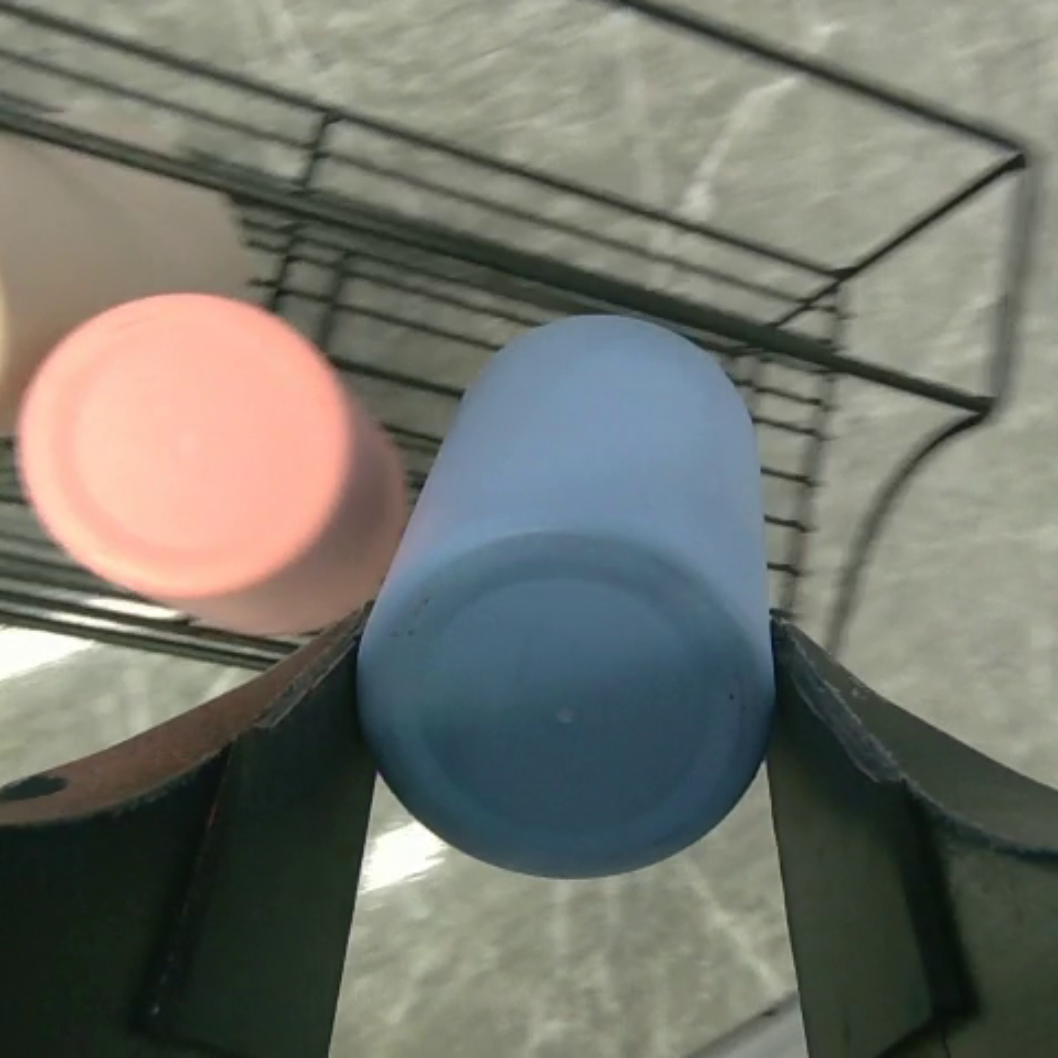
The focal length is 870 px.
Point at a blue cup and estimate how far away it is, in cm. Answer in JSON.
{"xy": [567, 695], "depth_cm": 11.7}
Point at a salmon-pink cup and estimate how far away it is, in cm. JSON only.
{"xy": [201, 461], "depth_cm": 15.9}
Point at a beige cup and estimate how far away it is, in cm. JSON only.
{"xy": [38, 236], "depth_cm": 17.1}
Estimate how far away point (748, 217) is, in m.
0.50
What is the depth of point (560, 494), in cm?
11.8
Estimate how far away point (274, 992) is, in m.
0.10
